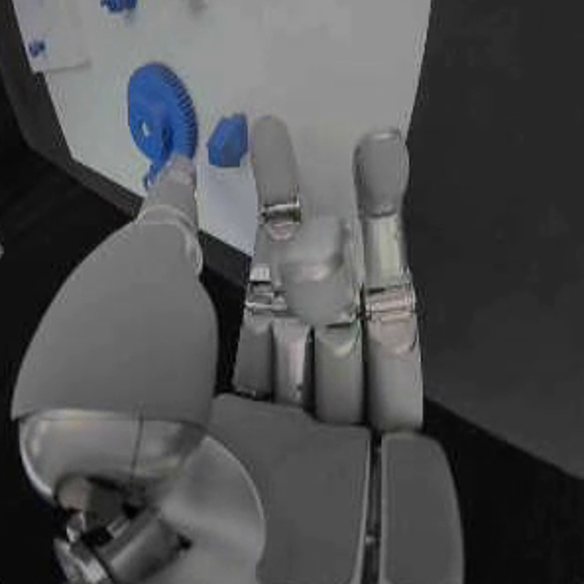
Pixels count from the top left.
Q: If I drew a straight line from the gear at (162, 116) to point (148, 144), how long would it be in cm?
A: ~2.4 centimeters.
Q: Give the 3D distance separating point (54, 278) and point (8, 396). Use cm.
A: ~31.8 centimeters.
Q: What's the depth to the gear at (162, 116) in cm?
A: ~12.6 centimeters.
Q: So how far away from us is point (352, 120) in this picture in cm?
A: ~10.8 centimeters.
Q: which one is more distant point (234, 191) or point (335, 75)
A: Point (234, 191).
Q: How far back from the lens is point (24, 325) in cm?
A: ~48.3 centimeters.
Q: Checking: how far is point (8, 396) from my camera right now in cm?
A: ~38.8 centimeters.
Q: Depth to point (148, 144), please. Use cm.
A: ~14.1 centimeters.
